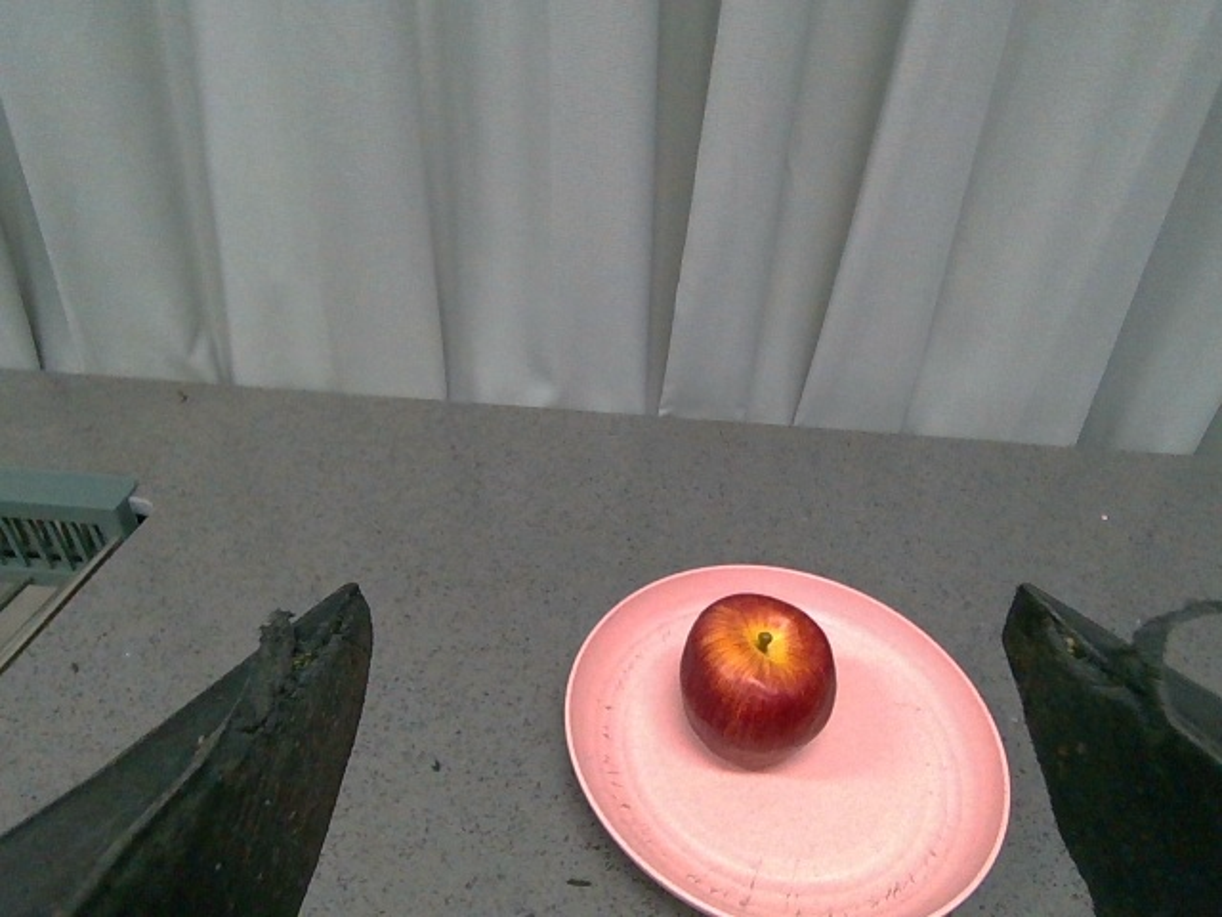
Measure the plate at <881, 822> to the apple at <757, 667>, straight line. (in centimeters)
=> ~10.1 cm
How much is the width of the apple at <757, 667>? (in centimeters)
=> ~7.5 cm
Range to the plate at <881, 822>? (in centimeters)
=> ~37.1 cm
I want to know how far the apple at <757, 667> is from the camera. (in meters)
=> ~0.364 m
